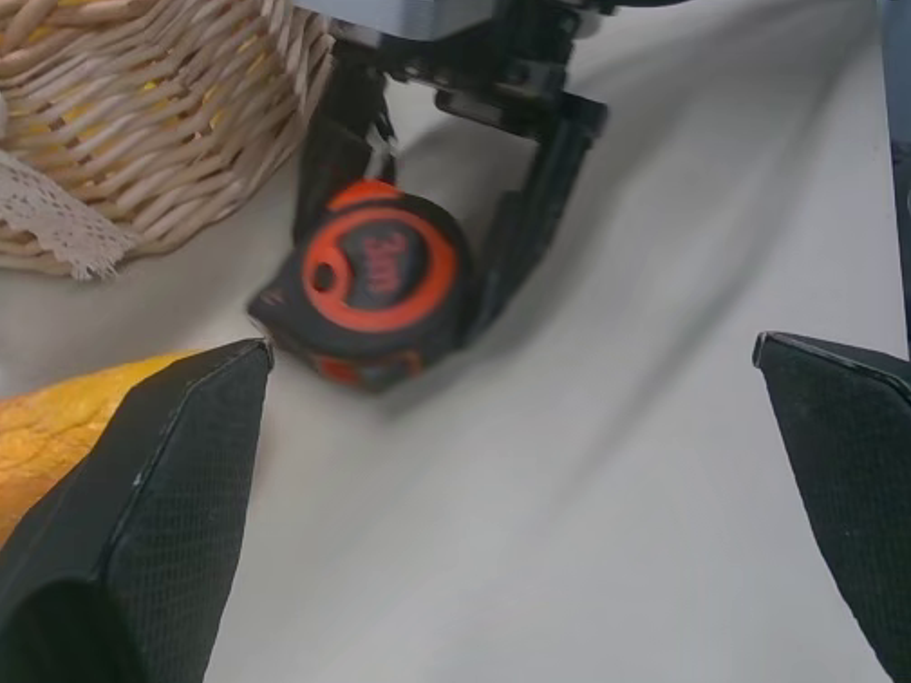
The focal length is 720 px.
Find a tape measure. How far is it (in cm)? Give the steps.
Position in the image: (367, 297)
Opposite edges: (319, 369), (444, 210)
Apparent size = √((444 - 319)² + (369 - 210)²) = 202 px
Actual size ≈ 6.2 cm
Depth = focal length · actual size / apparent size = 720 · 6.2 / 202 = 22.1 cm
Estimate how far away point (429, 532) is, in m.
0.199
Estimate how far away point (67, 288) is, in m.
0.267
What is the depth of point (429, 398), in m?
0.219
